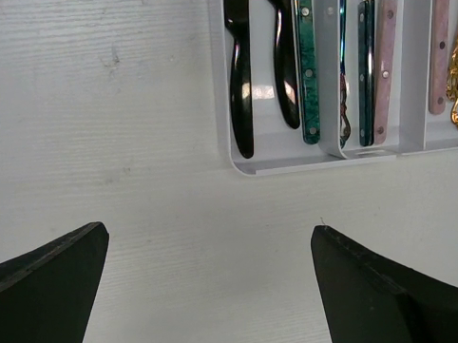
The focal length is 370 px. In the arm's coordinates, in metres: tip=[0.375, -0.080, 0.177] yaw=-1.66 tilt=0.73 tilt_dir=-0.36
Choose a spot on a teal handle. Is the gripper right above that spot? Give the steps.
Teal handle: pixel (308, 84)
Where the gripper would land: (171, 174)
Offset right in the image ≈ 0.108 m
Offset up in the image ≈ 0.072 m
Image right, in the arm's axes = (cos(yaw), sin(yaw)) = (cos(-1.66), sin(-1.66)) = (-0.089, -0.996)
Image up, in the arm's axes = (-sin(yaw), cos(yaw)) = (0.996, -0.089)
Move = offset right · image right + offset up · image up = 0.108 · (-0.089, -0.996) + 0.072 · (0.996, -0.089) = (0.062, -0.114) m
New position = tip + move = (0.375, -0.080) + (0.062, -0.114) = (0.437, -0.194) m
Length of the move = √(0.062² + (-0.114)²) = 0.130 m
Lined up (within 0.02 m)? 0.130 ≥ 0.02, so no
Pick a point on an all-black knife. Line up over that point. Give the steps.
All-black knife: pixel (240, 71)
Where the gripper would land: (171, 174)
Offset right in the image ≈ 0.053 m
Offset up in the image ≈ 0.080 m
Image right, in the arm's axes = (cos(yaw), sin(yaw)) = (cos(-1.66), sin(-1.66)) = (-0.089, -0.996)
Image up, in the arm's axes = (-sin(yaw), cos(yaw)) = (0.996, -0.089)
Move = offset right · image right + offset up · image up = 0.053 · (-0.089, -0.996) + 0.080 · (0.996, -0.089) = (0.075, -0.060) m
New position = tip + move = (0.375, -0.080) + (0.075, -0.060) = (0.450, -0.140) m
Length of the move = √(0.075² + (-0.060)²) = 0.096 m
Lined up already (within 0.02 m)? 0.096 ≥ 0.02, so no
